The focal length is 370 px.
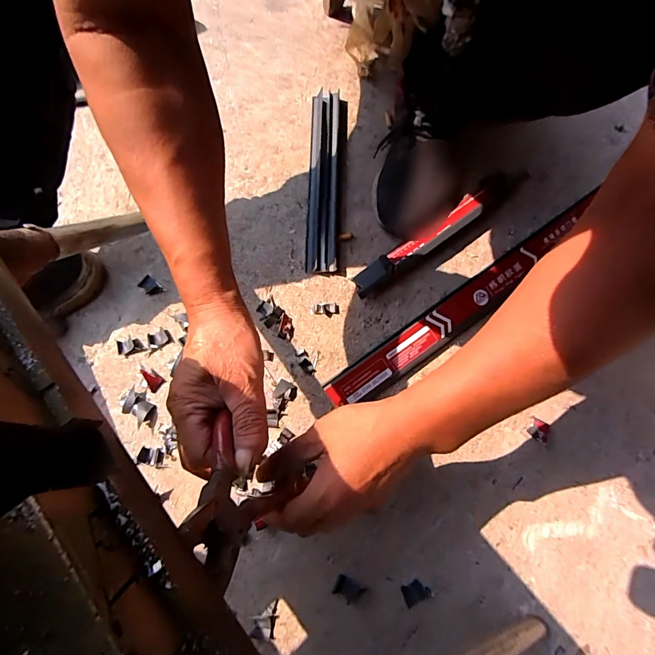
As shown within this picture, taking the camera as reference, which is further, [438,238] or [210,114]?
[438,238]

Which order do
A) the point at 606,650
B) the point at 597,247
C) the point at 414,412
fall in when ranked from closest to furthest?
the point at 597,247 → the point at 414,412 → the point at 606,650

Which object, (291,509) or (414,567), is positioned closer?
(291,509)

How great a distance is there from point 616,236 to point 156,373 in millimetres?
519

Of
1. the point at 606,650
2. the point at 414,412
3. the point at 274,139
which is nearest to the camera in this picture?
the point at 414,412

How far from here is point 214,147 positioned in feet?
1.041

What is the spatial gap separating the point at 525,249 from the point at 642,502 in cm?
35.1

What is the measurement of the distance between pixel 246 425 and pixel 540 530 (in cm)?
40.4

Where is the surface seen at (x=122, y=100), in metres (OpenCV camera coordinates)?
(-0.146, -0.162, 0.267)

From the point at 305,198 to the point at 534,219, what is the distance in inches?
13.83

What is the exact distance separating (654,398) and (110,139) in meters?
0.673

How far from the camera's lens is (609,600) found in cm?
43.2

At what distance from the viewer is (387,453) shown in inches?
11.67

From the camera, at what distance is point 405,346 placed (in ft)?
1.650

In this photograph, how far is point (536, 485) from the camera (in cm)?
46.7

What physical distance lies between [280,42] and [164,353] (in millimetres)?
593

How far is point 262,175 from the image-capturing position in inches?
23.73

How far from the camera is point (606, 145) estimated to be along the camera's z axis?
1.998 feet

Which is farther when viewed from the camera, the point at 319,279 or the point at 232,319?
the point at 319,279

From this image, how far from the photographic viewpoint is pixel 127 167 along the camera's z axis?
0.945 feet

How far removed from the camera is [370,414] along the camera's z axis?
30.9 cm

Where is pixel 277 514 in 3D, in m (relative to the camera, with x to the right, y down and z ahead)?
(-0.041, 0.152, 0.302)

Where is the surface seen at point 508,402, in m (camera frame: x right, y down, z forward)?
(0.136, 0.057, 0.283)
